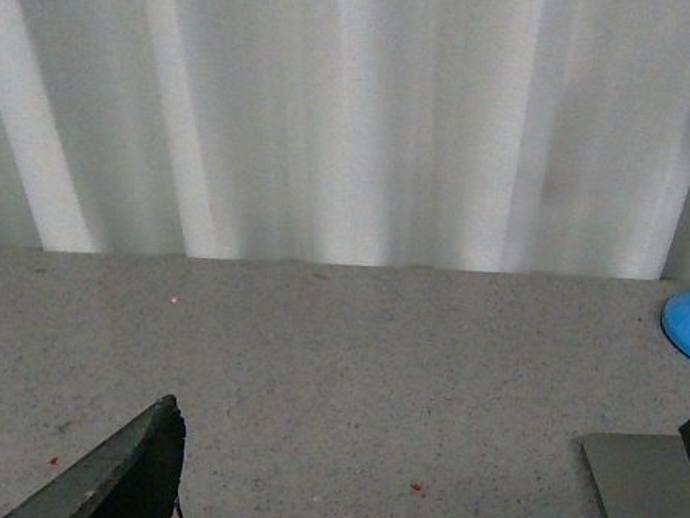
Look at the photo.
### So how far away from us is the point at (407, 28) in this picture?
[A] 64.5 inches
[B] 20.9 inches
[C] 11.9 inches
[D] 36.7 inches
[B]

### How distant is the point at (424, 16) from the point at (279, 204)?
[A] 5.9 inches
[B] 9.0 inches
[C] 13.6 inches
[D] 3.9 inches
[B]

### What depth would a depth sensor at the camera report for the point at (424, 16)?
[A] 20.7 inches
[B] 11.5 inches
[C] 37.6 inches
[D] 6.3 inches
[A]

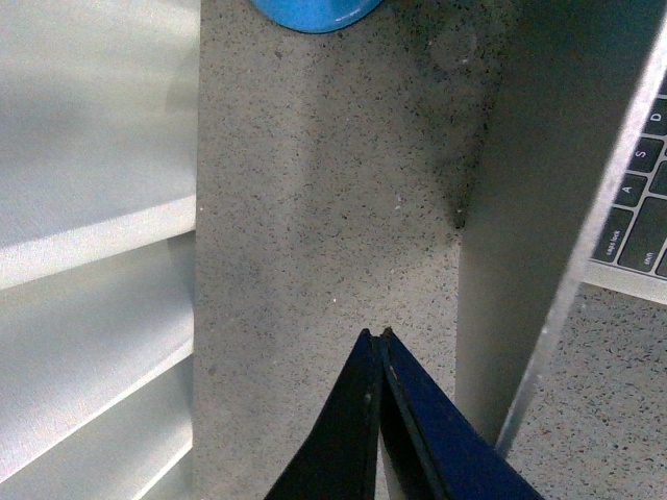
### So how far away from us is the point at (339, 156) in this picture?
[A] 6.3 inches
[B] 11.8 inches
[B]

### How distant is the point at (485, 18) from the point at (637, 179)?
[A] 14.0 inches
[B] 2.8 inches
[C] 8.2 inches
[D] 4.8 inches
[D]

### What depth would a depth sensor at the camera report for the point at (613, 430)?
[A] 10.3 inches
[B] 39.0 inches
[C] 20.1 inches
[A]

